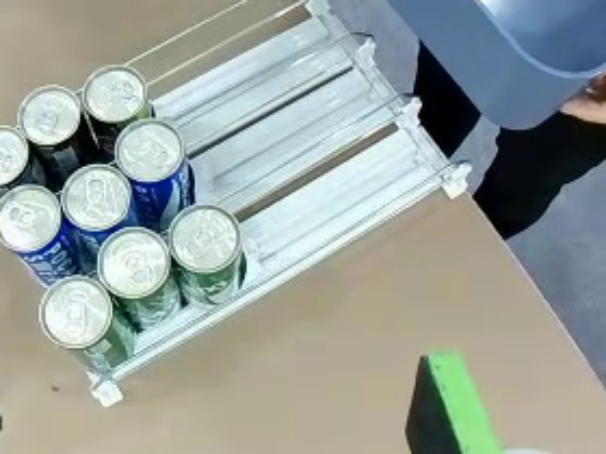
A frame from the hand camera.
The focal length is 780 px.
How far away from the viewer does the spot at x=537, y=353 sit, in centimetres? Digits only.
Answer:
68.1
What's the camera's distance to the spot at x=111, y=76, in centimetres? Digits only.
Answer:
59.8
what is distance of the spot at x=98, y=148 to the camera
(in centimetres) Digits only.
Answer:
62.4
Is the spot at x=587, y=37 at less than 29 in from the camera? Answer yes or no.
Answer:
yes
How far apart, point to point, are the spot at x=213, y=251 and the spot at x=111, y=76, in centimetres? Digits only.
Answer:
17.2
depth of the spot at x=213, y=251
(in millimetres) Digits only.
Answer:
543
